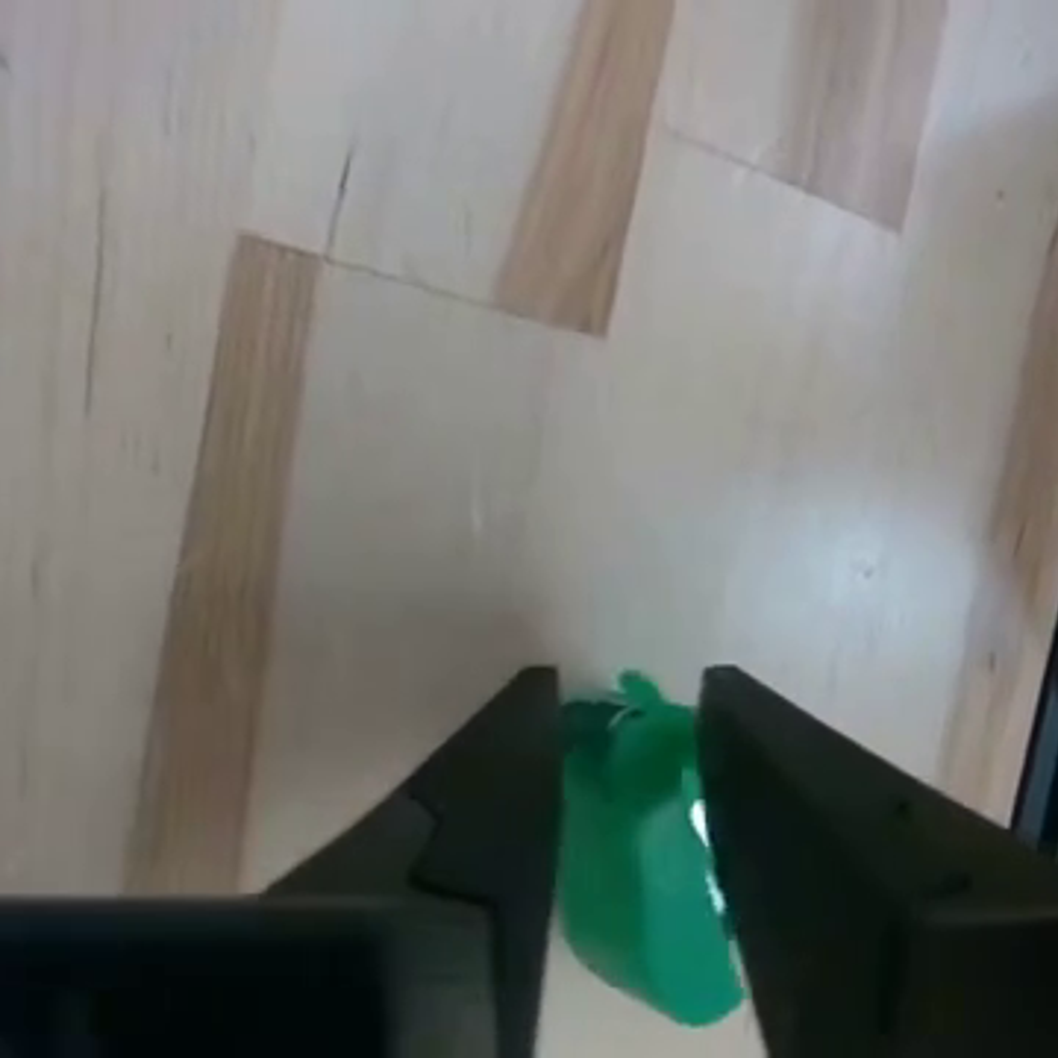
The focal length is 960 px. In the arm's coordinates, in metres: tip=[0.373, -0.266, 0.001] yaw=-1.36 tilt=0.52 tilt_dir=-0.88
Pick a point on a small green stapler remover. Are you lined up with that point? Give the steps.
Small green stapler remover: at (636, 880)
Where the gripper would land: (634, 704)
Offset right in the image ≈ -0.006 m
Offset up in the image ≈ -0.016 m
Image right, in the arm's axes = (cos(yaw), sin(yaw)) = (cos(-1.36), sin(-1.36)) = (0.209, -0.978)
Image up, in the arm's axes = (-sin(yaw), cos(yaw)) = (0.978, 0.209)
Move = offset right * image right + offset up * image up = -0.006 * (0.209, -0.978) + (-0.016) * (0.978, 0.209) = (-0.017, 0.003) m
Goal = tip + move = (0.373, -0.266) + (-0.017, 0.003) = (0.356, -0.263) m
Distance to move = sqrt((-0.017)^2 + 0.003^2) = 0.017 m
Lined up (within 0.02 m)? 0.017 < 0.02, so yes
